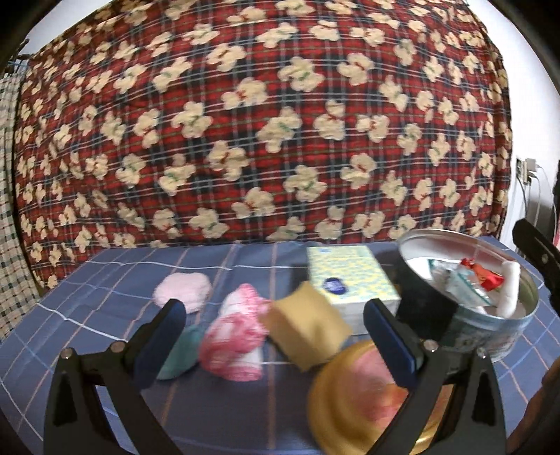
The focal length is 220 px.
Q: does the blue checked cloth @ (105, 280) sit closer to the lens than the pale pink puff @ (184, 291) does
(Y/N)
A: N
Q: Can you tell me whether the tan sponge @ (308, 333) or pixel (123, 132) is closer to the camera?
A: the tan sponge @ (308, 333)
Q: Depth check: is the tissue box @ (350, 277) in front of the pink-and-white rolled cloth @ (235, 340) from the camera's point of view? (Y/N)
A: N
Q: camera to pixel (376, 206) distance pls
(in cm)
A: roughly 42 centimetres
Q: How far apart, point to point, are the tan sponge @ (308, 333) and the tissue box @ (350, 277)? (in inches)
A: roughly 4 inches
